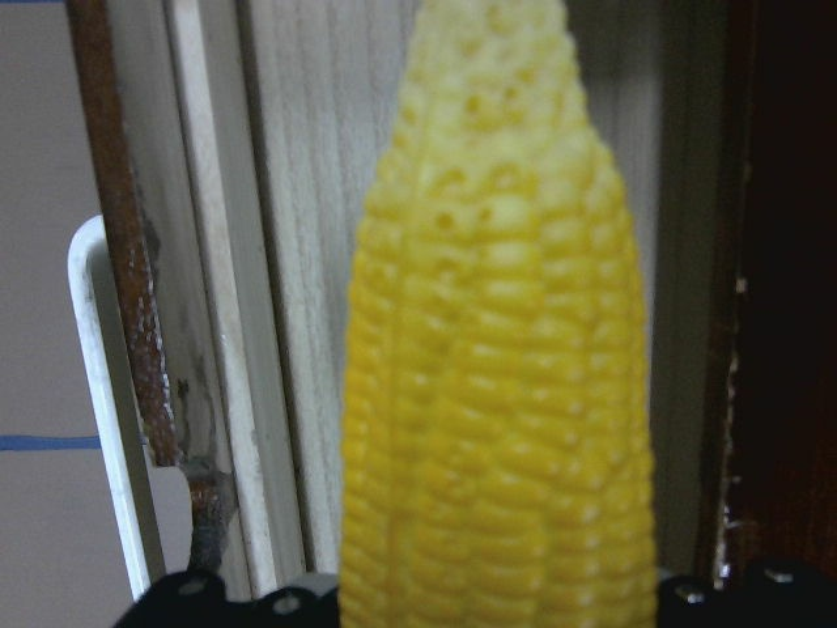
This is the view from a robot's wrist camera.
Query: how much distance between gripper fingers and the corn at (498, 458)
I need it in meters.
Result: Around 0.070 meters, I'd say.
